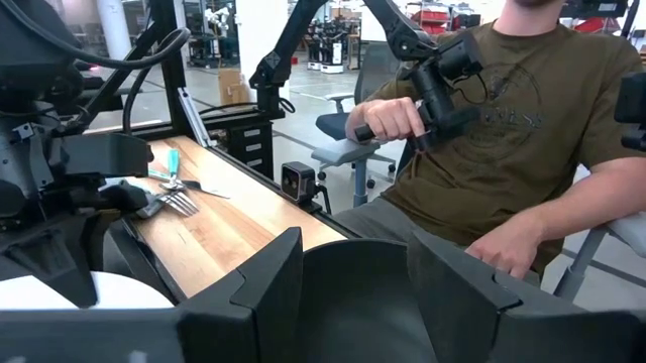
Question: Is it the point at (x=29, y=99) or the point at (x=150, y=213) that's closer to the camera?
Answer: That would be the point at (x=29, y=99).

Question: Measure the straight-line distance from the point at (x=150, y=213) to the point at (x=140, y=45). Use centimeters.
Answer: About 33.3 cm apart.

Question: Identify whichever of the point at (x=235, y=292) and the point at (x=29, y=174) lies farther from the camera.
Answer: the point at (x=29, y=174)

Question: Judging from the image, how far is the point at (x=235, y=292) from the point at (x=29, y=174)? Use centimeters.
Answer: Just about 27.3 cm.

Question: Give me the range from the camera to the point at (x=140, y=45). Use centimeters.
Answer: Depth: 57.7 cm.

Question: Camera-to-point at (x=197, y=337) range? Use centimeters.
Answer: It's 3.8 cm away.

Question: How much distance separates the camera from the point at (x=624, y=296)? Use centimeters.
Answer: Around 118.9 cm.

